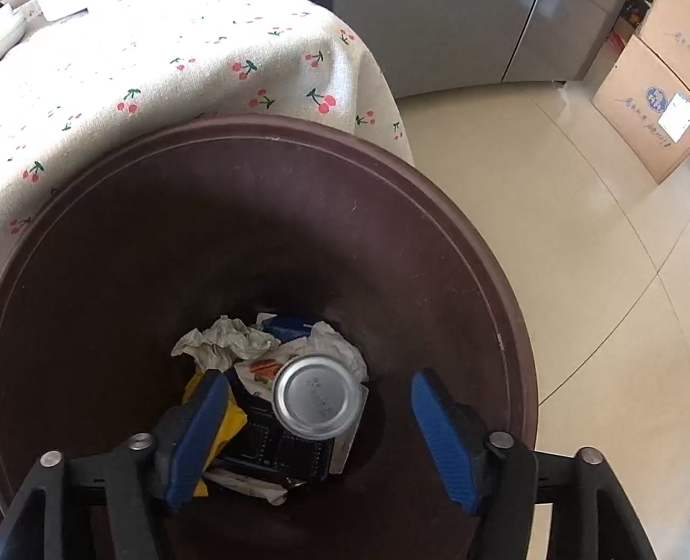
(1) What's the z-distance of the brown bin at [481, 298] from the camera? Give it in millimetres.
Solution: Roughly 126 millimetres
(2) What's the z-distance of pixel [313, 526] from the camera? Give it in millimetres.
Solution: Roughly 210 millimetres
(3) What's the z-distance of pixel [116, 175] from the camera? Give it in millimetres.
Solution: Roughly 132 millimetres
(4) What's the z-distance of pixel [416, 249] from the camera? Give it in millimetres.
Solution: Roughly 154 millimetres
(5) What's the z-distance of pixel [68, 303] from the camera? Give it in millimetres.
Solution: Roughly 148 millimetres
